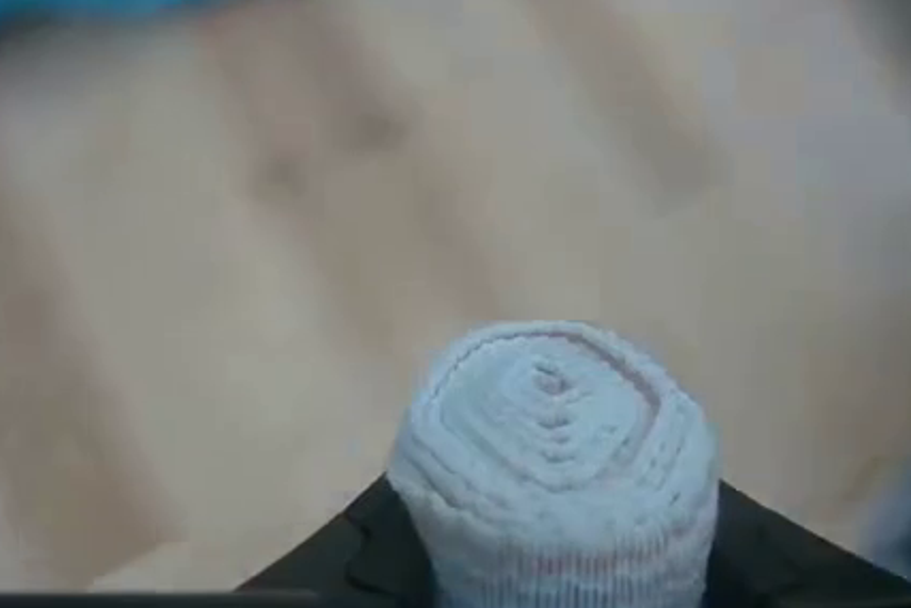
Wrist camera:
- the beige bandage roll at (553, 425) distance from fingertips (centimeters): 2.6
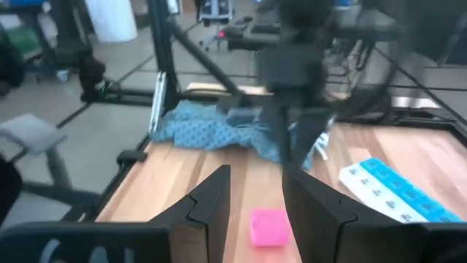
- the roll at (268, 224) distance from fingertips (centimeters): 28.7
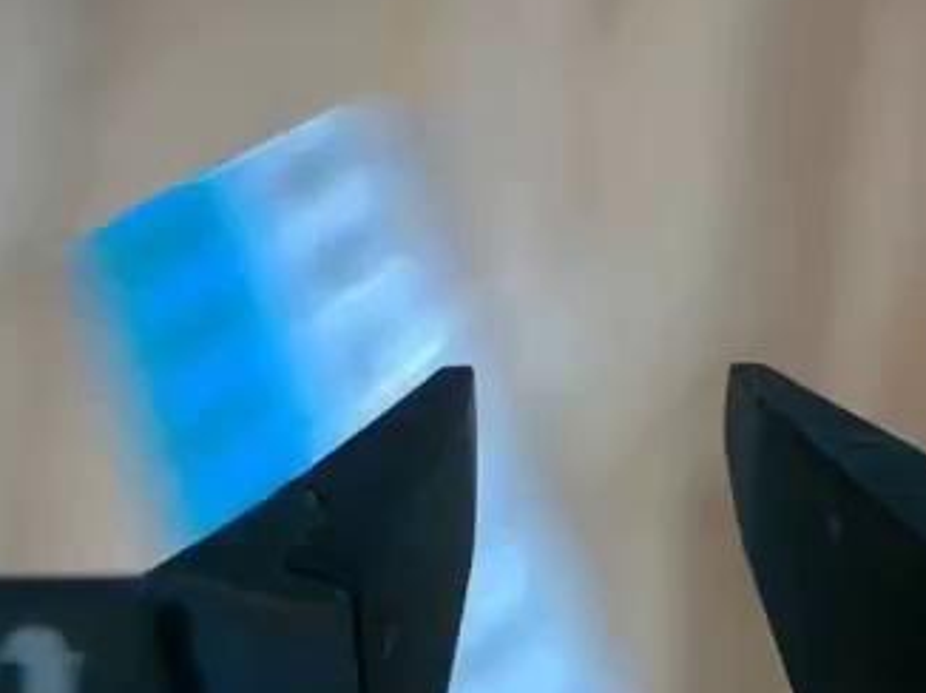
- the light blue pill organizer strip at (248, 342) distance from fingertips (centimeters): 16.0
